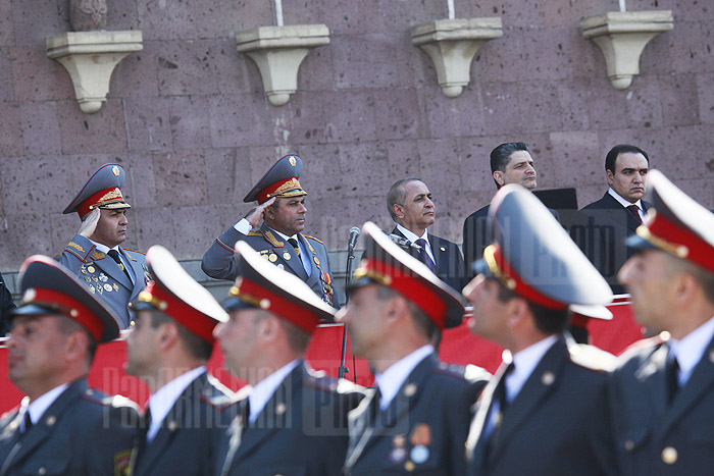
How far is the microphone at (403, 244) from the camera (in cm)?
1600.0
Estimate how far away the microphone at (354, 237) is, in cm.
1556.2
